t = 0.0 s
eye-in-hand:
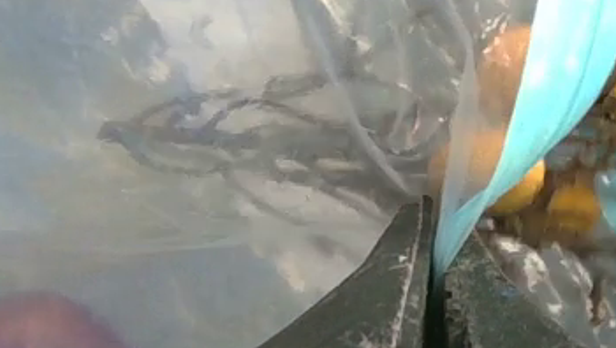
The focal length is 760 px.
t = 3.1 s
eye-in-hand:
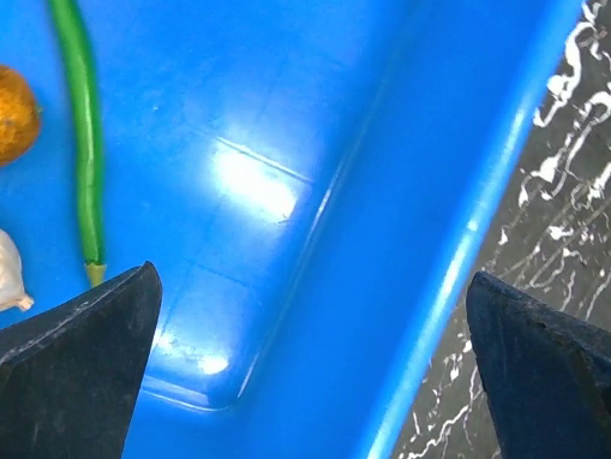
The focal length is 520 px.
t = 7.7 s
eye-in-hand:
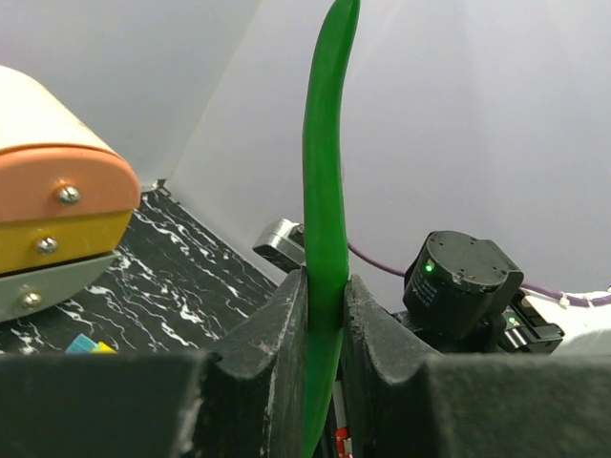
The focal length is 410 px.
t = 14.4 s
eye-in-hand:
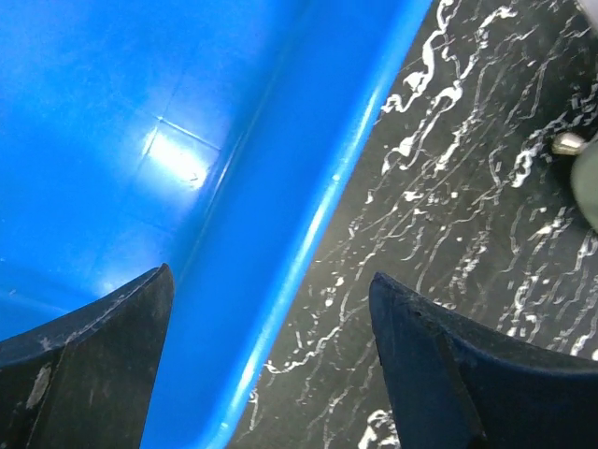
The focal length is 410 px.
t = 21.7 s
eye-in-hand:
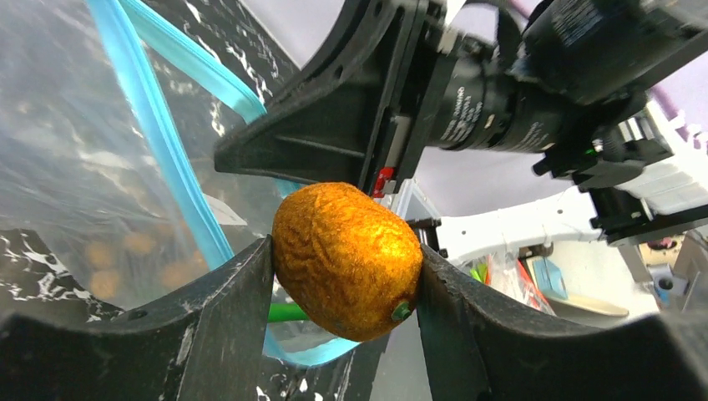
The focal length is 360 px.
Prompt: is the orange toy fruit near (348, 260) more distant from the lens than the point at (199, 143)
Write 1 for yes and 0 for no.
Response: 0

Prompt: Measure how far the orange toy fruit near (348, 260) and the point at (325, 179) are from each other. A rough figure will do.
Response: approximately 10 centimetres

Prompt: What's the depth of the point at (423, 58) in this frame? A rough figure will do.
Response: approximately 16 centimetres

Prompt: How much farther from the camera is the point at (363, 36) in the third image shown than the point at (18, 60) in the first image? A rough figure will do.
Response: 38 centimetres

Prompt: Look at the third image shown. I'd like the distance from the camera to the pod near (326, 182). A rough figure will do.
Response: approximately 13 centimetres

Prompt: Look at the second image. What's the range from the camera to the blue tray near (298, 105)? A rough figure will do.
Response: approximately 32 centimetres

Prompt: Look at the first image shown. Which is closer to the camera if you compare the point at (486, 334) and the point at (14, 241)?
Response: the point at (486, 334)

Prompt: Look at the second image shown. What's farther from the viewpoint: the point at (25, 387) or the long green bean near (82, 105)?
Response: the long green bean near (82, 105)

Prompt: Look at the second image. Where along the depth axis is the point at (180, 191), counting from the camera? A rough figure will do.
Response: approximately 31 centimetres

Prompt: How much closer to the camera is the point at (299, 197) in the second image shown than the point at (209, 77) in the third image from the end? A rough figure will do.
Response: 53 centimetres

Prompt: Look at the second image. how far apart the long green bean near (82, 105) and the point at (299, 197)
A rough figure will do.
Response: approximately 14 centimetres

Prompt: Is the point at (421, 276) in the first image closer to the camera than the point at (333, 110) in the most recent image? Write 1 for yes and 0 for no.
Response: 1

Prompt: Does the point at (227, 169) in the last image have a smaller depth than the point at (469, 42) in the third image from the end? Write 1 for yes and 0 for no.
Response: 1

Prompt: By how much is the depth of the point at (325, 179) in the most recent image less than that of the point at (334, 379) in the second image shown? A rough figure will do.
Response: 6 centimetres

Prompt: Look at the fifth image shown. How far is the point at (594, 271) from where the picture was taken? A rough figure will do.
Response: approximately 223 centimetres

